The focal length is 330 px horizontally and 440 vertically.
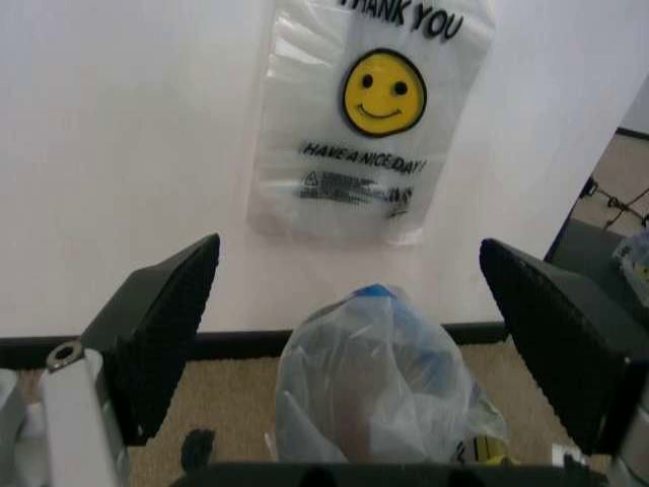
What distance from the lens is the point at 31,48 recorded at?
35.2 centimetres

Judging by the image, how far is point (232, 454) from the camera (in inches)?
20.51

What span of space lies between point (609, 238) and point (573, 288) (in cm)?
156.2

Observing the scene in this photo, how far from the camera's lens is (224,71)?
16.08 inches

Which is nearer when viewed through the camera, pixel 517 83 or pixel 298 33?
pixel 298 33

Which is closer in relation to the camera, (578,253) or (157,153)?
(157,153)

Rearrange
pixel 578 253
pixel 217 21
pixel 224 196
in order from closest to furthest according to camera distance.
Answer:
pixel 217 21 → pixel 224 196 → pixel 578 253

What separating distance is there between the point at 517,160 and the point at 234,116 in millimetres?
498

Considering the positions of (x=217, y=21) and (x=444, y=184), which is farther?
(x=444, y=184)

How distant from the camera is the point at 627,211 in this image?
5.740 ft

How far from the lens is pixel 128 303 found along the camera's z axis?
0.087 m

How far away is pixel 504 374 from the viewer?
77.6cm

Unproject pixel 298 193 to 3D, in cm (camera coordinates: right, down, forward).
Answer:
(-3.3, -5.6, 48.2)

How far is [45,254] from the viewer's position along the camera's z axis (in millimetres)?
456

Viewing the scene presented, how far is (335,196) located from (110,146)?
1.001 ft

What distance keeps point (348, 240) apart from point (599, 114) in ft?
1.629

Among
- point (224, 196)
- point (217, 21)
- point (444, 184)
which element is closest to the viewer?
point (217, 21)

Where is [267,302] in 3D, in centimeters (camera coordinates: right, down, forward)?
(-9.7, 7.8, 59.5)

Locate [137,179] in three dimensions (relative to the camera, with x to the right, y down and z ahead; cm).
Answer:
(-24.7, -6.6, 44.1)

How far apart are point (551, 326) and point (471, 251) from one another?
2.080ft

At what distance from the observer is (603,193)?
72.58 inches

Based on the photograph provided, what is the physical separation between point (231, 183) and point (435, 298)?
473 mm

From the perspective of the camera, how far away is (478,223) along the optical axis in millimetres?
642
